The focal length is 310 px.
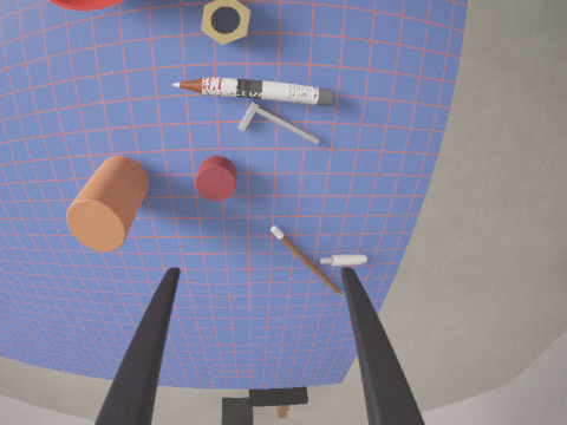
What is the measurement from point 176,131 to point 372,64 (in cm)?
17.2

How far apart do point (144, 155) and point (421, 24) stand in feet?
0.864

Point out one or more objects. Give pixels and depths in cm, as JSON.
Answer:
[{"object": "hex key", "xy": [278, 121], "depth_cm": 24.6}, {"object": "marker", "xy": [259, 90], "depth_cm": 22.2}, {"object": "cylinder", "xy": [216, 178], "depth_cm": 25.6}, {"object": "nut", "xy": [214, 32], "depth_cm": 19.0}, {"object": "pencil", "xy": [304, 259], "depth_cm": 33.9}, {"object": "plug", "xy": [344, 260], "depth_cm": 34.1}]

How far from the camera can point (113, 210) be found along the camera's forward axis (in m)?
0.203

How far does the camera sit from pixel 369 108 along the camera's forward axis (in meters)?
0.253

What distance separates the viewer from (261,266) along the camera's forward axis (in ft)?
1.146

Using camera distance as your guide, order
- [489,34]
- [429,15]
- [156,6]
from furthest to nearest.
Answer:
1. [489,34]
2. [429,15]
3. [156,6]

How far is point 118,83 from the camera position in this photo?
0.215m

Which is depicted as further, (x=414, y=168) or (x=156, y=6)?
(x=414, y=168)

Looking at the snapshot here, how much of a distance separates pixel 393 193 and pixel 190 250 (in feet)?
0.727

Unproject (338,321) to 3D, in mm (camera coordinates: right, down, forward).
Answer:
(81, 157, 433)

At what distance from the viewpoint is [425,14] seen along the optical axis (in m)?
0.206

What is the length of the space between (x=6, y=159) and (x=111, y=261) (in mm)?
170

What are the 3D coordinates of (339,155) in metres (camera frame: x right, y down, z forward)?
(0.051, -0.051, 0.277)

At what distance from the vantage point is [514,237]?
5.505 ft

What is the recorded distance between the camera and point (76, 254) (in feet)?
1.035

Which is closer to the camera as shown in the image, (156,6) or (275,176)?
(156,6)

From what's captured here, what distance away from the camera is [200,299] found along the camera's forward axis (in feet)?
1.233
